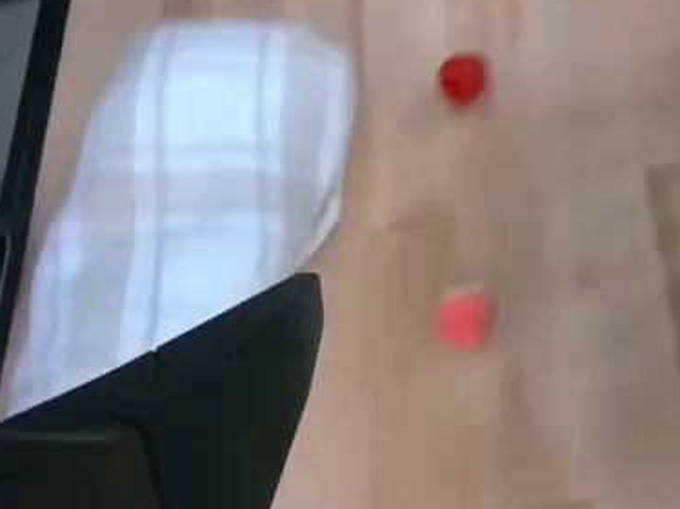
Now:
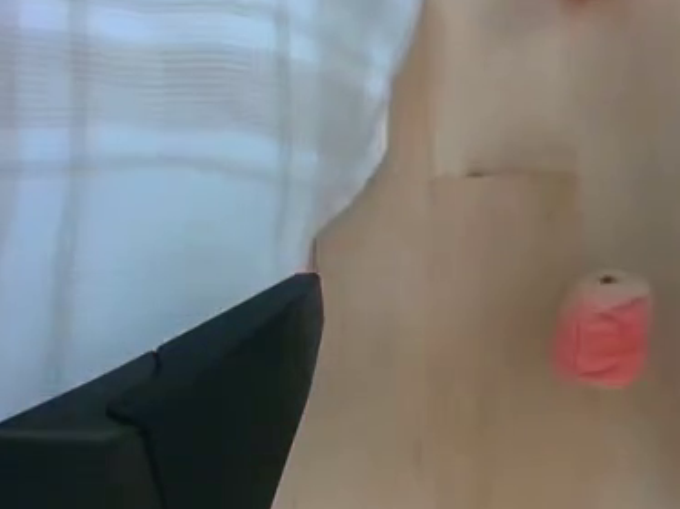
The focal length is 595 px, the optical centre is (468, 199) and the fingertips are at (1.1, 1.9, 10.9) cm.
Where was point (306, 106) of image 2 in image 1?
[274, 195]
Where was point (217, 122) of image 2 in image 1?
[230, 207]
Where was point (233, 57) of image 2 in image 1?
[236, 172]
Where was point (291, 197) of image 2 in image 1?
[270, 246]
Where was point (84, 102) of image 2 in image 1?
[163, 203]
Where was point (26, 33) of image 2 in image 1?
[137, 171]
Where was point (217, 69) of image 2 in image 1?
[233, 179]
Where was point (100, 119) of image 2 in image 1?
[171, 212]
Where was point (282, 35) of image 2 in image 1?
[262, 158]
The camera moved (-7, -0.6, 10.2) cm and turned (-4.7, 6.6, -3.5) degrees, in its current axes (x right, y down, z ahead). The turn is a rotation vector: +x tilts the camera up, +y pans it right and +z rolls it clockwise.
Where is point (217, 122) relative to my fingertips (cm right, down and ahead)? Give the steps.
Match in image 1: (230, 207)
Lens distortion: small
Corrected for the turn = (230, 207) rotated by (4.7, -6.6, 3.5) degrees = (147, 140)
Disparity in x = 147 − 217 = -70 px
Pixels from centre = 147 − 468 = -321 px
Depth = (focal length × move right − pixels from centre × move ahead) / disparity = (595 × (-7) − (-321) × 10.2) / (-70) = (-4165 − (-3274.2)) / (-70) = -890.8 / (-70) = 12.7 cm
Right of the camera = (x − centre x) × depth / focal length = (217 − 468) × 12.7 / 595 = -5.4 cm
Down from the camera = (y − centre y) × depth / focal length = (122 − 199) × 12.7 / 595 = -1.6 cm
From the fingertips = (right, down, depth) − fingertips = (-5.4, -1.6, 12.7) − (1.1, 1.9, 10.9) = (-6.5, -3.5, 1.8) cm
Would closing now pinch that exact spot? no
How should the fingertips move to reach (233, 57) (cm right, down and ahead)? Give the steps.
Match in image 1: (236, 172)
Lens distortion: small
Corrected for the turn = (236, 172) rotated by (4.7, -6.6, 3.5) degrees = (154, 103)
Disparity in x = 154 − 233 = -79 px
Pixels from centre = 154 − 468 = -314 px
Depth = (focal length × move right − pixels from centre × move ahead) / disparity = (595 × (-7) − (-314) × 10.2) / (-79) = (-4165 − (-3202.8)) / (-79) = -962.2 / (-79) = 12.2 cm
Right of the camera = (x − centre x) × depth / focal length = (233 − 468) × 12.2 / 595 = -4.8 cm
Down from the camera = (y − centre y) × depth / focal length = (57 − 199) × 12.2 / 595 = -2.9 cm
From the fingertips = (right, down, depth) − fingertips = (-4.8, -2.9, 12.2) − (1.1, 1.9, 10.9) = (-5.9, -4.8, 1.3) cm
Would closing now pinch that exact spot? no
